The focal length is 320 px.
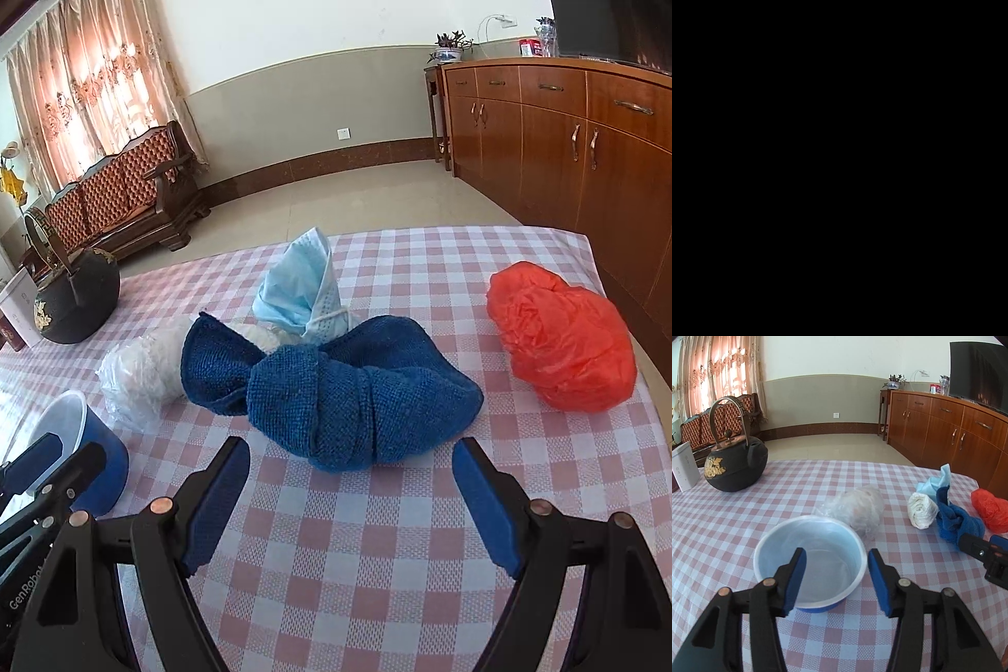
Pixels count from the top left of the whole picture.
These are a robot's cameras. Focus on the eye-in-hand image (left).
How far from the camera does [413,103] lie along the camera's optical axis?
1.845 metres

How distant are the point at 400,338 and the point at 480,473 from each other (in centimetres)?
10.0

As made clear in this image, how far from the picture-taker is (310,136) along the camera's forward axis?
2.038m

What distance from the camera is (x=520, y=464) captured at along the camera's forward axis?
0.122 meters

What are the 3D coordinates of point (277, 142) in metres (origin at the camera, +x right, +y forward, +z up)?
(-0.447, 2.041, 1.458)

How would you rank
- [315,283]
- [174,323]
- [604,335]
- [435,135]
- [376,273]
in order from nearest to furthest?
1. [604,335]
2. [315,283]
3. [174,323]
4. [376,273]
5. [435,135]

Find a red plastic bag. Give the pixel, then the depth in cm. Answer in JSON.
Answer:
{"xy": [563, 340], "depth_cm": 10.6}

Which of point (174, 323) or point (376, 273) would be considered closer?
point (174, 323)

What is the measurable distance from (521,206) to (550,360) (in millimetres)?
1383

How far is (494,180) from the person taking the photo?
1.304 metres

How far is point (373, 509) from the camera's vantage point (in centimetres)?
12.6

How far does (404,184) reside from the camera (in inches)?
70.47

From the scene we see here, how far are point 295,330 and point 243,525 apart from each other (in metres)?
0.105

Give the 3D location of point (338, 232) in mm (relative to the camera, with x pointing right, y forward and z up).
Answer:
(10, 1395, 470)

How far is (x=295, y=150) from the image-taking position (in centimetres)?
210.3

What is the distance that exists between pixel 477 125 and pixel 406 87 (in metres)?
0.926

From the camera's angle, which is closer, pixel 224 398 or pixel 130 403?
pixel 224 398

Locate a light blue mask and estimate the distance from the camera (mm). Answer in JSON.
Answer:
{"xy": [305, 289], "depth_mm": 159}

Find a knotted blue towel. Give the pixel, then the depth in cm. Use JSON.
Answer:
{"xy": [340, 392], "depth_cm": 12.4}

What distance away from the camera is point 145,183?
1.891m
